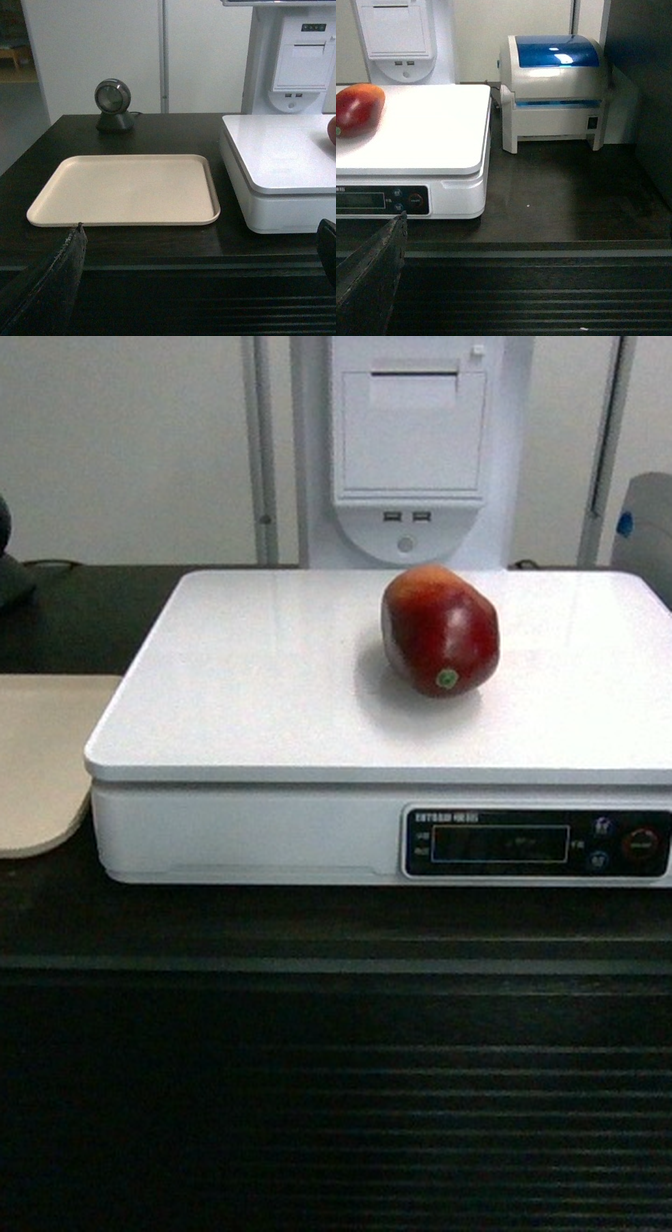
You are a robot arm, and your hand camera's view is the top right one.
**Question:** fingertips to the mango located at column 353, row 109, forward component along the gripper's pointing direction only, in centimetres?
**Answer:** 28 centimetres

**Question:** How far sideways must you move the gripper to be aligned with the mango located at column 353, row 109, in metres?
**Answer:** Left 0.19 metres

